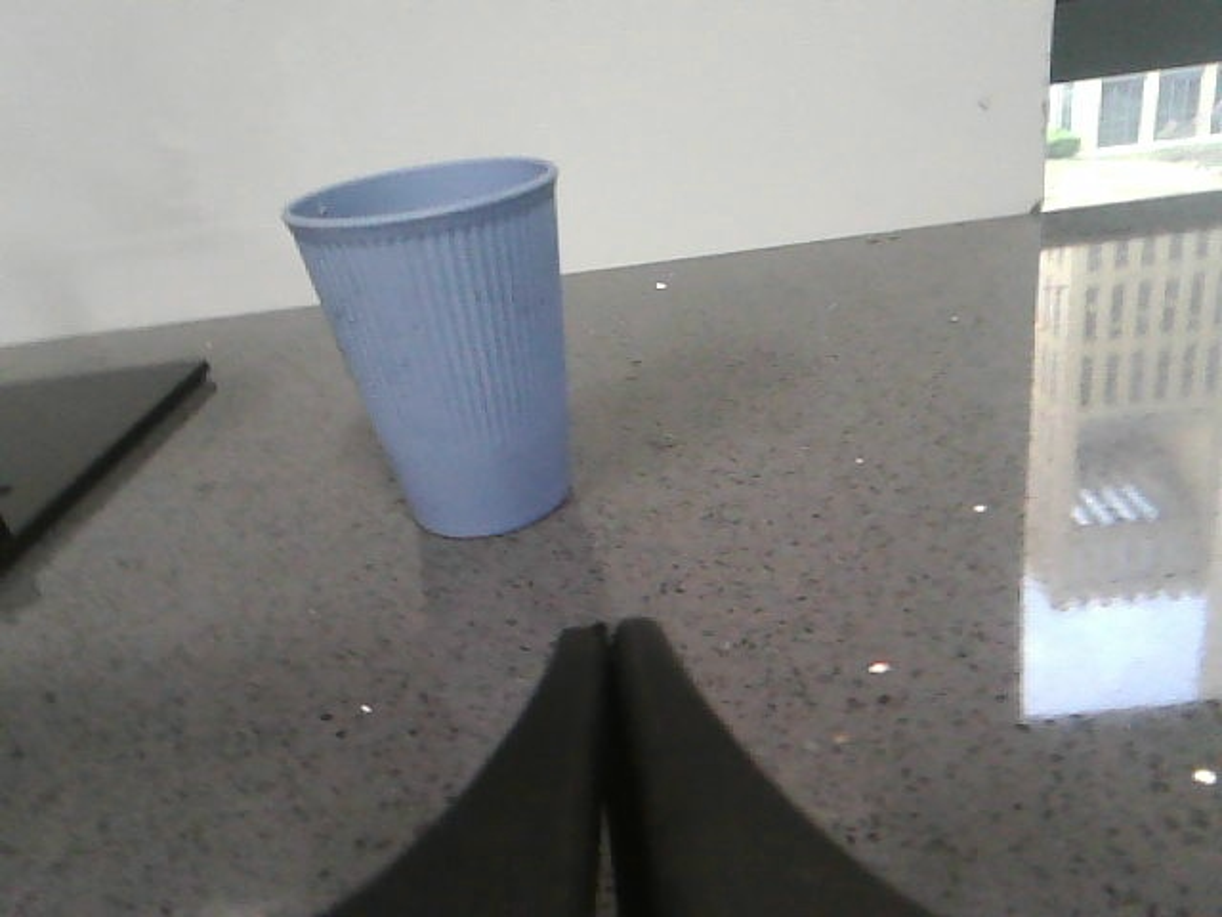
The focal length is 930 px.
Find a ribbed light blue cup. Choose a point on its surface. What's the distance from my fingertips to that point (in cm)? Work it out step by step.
Where the fingertips would meet: pixel (623, 692), depth ≈ 11.7 cm
Ribbed light blue cup: pixel (430, 258), depth ≈ 25.2 cm
Ahead = object depth − fingertip depth = 25.2 − 11.7 = 13.5 cm
Right of the fingertips ≈ -5.1 cm
Down from the fingertips ≈ -8.0 cm
Total distance = √(ahead² + right² + down²) = √(13.5² + (-5.1)² + (-8.0)²) = 16.5 cm
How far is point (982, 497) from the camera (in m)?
0.285
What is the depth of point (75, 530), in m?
0.351
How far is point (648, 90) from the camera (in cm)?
52.5
